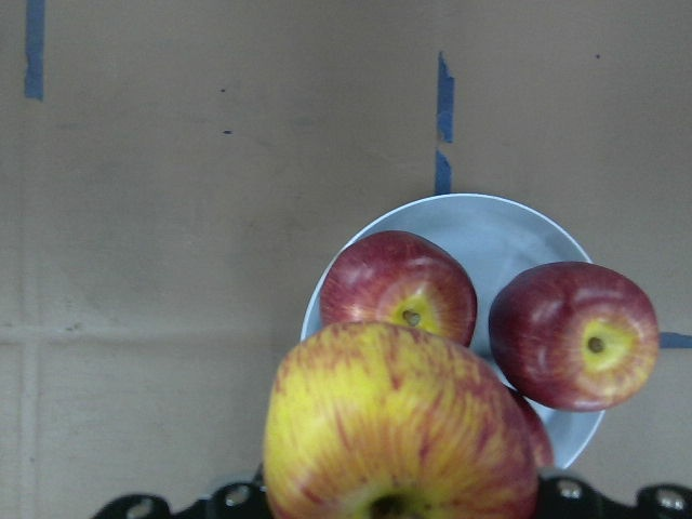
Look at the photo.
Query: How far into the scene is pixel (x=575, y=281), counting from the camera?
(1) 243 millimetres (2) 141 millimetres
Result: (1)
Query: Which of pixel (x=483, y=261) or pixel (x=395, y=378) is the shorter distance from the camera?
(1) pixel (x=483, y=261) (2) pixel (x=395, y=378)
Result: (2)
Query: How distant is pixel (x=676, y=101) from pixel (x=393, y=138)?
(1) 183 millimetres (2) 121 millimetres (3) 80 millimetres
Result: (1)
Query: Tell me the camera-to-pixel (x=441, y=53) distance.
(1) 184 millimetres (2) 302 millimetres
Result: (2)
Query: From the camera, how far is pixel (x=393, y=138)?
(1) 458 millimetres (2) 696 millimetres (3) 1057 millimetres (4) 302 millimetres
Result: (4)
